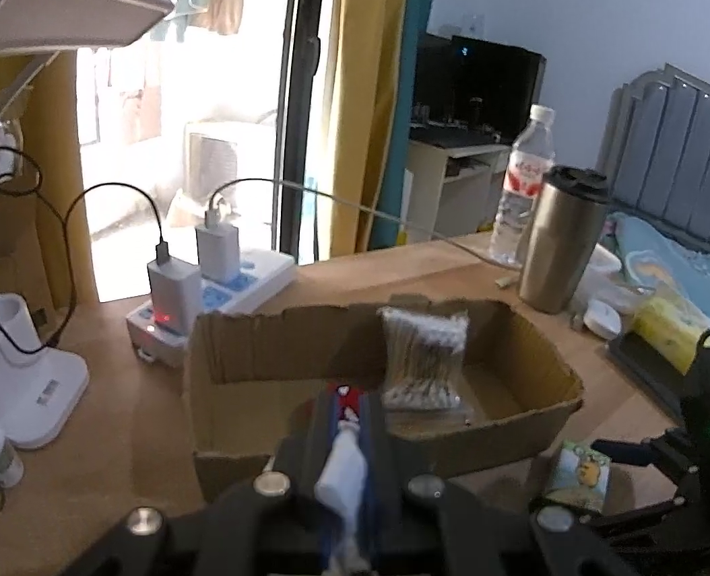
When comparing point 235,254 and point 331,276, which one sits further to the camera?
point 331,276

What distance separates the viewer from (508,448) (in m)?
0.253

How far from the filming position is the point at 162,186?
1998 mm

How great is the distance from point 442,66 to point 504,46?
1.032 feet

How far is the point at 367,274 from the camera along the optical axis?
1.628 ft

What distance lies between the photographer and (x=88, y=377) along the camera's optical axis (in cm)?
28.7

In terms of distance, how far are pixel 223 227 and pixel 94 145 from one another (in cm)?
190.0

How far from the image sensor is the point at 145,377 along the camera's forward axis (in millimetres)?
309

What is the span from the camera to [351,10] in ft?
2.625

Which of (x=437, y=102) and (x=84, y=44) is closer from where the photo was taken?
(x=84, y=44)

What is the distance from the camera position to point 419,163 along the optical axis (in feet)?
4.207

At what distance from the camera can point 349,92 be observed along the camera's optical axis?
908mm

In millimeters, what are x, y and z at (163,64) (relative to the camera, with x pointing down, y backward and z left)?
(-967, -1446, 811)

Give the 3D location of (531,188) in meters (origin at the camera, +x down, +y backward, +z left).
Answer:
(-0.129, -0.488, -0.228)

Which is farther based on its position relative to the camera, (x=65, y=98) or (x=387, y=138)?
(x=387, y=138)

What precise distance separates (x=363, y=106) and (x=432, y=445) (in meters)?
0.894

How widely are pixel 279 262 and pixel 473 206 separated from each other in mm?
1374

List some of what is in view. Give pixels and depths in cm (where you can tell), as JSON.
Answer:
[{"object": "white paper towel", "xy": [342, 474], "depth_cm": 8.0}, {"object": "power strip", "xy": [214, 299]}, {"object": "desk lamp", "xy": [19, 367], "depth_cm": 24.0}, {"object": "cardboard box", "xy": [241, 340], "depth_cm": 29.7}]
